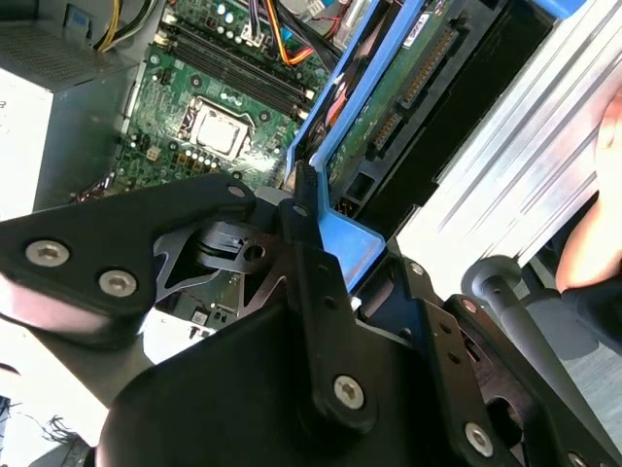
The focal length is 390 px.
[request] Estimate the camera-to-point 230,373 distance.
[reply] 64 millimeters.
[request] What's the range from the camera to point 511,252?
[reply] 503 millimeters.
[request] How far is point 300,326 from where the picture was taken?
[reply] 73 millimeters.
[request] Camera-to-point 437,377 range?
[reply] 78 millimeters.
